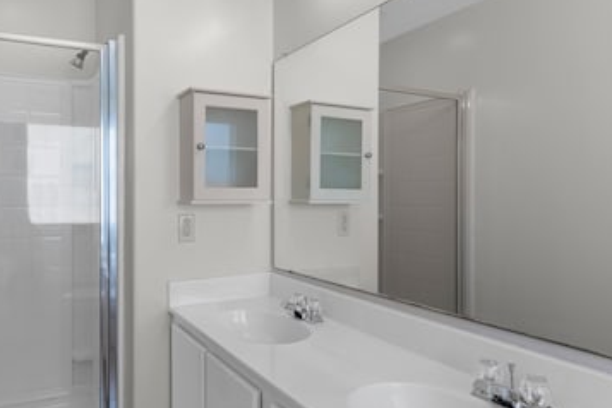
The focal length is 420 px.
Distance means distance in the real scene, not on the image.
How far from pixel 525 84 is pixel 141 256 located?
1328mm

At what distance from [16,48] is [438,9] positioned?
2095 millimetres

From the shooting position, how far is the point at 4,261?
6.05 feet

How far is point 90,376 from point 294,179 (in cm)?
133

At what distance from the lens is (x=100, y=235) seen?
1751 millimetres

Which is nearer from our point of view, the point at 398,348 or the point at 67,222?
the point at 398,348

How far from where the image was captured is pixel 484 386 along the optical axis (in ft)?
3.55

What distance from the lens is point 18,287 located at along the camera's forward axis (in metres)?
1.87

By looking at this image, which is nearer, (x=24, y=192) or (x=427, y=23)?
(x=427, y=23)

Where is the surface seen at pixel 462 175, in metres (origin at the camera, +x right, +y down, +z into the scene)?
(0.40, -0.08, 1.30)

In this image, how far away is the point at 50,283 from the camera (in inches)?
75.0

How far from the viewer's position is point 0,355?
72.5 inches

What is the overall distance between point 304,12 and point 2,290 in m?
1.94

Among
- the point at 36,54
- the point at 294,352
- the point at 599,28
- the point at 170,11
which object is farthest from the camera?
the point at 36,54

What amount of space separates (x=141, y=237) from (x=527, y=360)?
4.12 feet

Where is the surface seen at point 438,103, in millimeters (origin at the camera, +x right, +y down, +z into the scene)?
(358, -292, 1354)

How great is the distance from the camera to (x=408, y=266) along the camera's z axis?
1420 millimetres

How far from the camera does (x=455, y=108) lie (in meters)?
1.30

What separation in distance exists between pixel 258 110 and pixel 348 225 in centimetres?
60

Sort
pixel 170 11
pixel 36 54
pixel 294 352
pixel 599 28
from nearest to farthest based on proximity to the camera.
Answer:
pixel 599 28 → pixel 294 352 → pixel 170 11 → pixel 36 54

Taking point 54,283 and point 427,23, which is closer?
point 427,23

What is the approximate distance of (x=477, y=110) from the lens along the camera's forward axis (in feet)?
4.11

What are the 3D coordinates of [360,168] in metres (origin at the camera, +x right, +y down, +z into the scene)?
(0.17, -0.13, 1.61)
